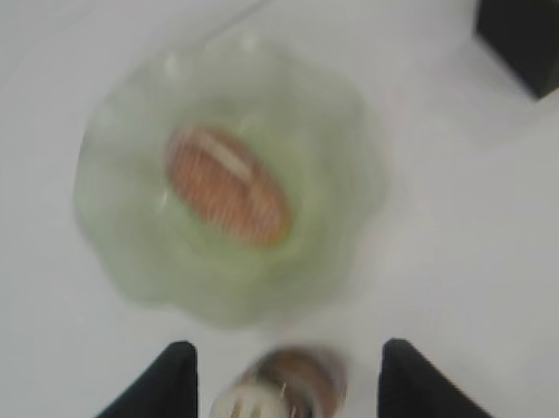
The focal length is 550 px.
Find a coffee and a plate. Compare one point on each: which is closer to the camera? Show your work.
Coffee: pixel (279, 410), depth ≈ 22.8 cm
Plate: pixel (133, 266), depth ≈ 39.0 cm
Depths: 22.8 < 39.0
Closer: coffee
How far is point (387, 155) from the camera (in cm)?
39.9
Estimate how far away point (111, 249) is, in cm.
38.5
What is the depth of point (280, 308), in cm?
39.8
